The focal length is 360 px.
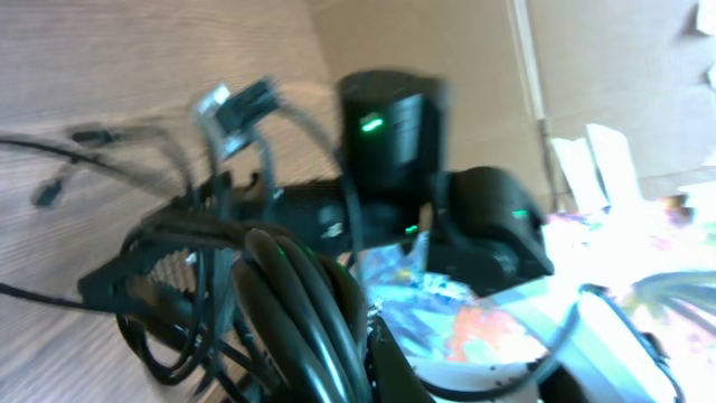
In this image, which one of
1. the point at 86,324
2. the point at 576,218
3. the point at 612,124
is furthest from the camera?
the point at 576,218

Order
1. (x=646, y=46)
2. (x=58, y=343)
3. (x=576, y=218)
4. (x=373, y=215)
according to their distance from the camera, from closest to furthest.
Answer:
(x=373, y=215) → (x=58, y=343) → (x=646, y=46) → (x=576, y=218)

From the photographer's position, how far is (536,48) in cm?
74.0

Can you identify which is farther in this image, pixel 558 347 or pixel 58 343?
pixel 58 343

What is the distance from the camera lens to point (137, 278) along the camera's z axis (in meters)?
0.197

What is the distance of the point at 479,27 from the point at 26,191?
31.04 inches

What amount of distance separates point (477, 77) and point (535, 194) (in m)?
0.300

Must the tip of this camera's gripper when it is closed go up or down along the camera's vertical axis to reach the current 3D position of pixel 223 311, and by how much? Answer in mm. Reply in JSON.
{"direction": "down", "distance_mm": 25}

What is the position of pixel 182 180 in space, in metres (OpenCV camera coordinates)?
(-0.224, -0.027, 0.461)

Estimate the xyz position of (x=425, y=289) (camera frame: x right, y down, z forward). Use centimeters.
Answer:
(19.1, 25.1, 104.8)

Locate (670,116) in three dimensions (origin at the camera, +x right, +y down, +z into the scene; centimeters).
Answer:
(61.2, -16.7, 70.7)

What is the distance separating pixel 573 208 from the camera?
829mm

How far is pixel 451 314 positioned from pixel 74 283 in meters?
0.929

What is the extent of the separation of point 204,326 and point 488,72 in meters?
0.775

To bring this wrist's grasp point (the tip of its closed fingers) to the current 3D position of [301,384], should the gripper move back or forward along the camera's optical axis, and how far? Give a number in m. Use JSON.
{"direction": "back", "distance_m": 0.037}

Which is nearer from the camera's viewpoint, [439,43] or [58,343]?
[58,343]

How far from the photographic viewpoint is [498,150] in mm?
836

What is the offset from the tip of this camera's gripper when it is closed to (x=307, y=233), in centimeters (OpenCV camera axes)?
(-3.3, -1.3, 14.5)

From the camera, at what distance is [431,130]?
21.8 cm

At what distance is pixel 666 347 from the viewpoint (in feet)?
2.878

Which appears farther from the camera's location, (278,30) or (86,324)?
(278,30)

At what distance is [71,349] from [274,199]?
26.0 cm

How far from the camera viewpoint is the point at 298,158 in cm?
70.0

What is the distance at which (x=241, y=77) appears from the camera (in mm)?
596

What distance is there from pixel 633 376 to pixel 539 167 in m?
0.608

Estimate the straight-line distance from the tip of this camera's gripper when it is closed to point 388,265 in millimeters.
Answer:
973

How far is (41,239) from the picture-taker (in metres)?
0.320
